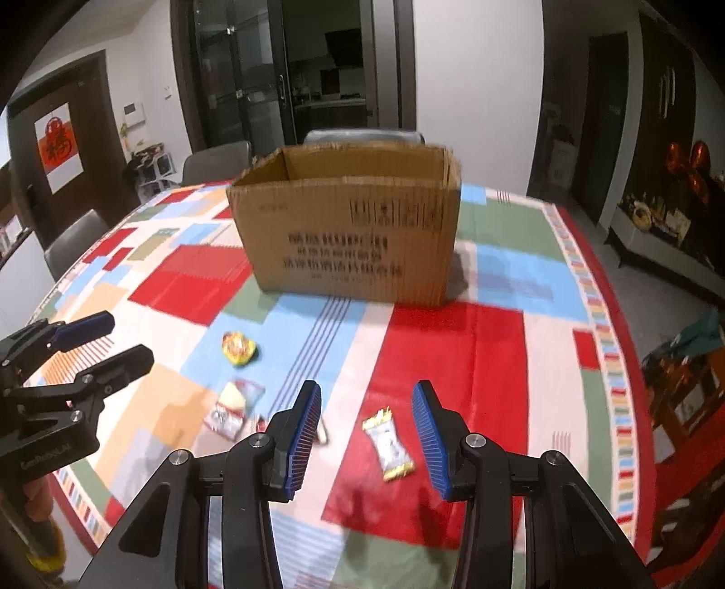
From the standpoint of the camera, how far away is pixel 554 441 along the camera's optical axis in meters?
0.194

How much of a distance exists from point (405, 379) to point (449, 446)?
0.182 metres

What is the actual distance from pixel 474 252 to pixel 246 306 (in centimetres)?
33.3

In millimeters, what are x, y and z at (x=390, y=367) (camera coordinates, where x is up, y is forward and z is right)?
(-54, 267, 23)

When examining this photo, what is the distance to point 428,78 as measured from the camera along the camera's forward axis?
3.015ft

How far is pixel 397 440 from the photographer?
20.6 centimetres

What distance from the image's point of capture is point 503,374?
251 mm

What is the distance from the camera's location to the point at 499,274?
0.356 metres

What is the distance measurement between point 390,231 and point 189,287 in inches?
13.05

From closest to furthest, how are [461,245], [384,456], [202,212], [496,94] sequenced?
[384,456] < [461,245] < [202,212] < [496,94]

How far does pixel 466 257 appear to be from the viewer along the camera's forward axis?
384mm

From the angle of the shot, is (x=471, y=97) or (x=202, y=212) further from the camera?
(x=471, y=97)

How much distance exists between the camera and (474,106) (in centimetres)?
95.5

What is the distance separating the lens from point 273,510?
17.4 centimetres

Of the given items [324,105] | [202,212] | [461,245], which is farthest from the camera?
[324,105]

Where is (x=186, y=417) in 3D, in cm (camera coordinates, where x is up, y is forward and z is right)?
(-10.9, 23.0, -18.6)

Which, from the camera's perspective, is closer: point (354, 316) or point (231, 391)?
point (231, 391)

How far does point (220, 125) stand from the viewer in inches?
56.40

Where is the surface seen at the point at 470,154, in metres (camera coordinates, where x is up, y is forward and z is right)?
(0.771, 1.143, 0.508)

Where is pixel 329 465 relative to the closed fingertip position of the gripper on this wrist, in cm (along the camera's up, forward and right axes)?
(-9.0, 7.4, -3.2)

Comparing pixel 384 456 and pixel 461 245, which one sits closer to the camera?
pixel 384 456

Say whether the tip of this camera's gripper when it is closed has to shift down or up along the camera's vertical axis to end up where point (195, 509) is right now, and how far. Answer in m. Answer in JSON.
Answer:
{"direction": "down", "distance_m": 0.018}

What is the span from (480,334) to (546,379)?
9.0cm

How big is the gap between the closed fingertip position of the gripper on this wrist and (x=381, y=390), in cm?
12.6

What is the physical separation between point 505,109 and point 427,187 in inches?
48.58

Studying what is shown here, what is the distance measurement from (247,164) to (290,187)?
0.709 m

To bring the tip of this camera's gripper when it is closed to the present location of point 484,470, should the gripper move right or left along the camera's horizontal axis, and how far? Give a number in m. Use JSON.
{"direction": "right", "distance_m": 0.031}
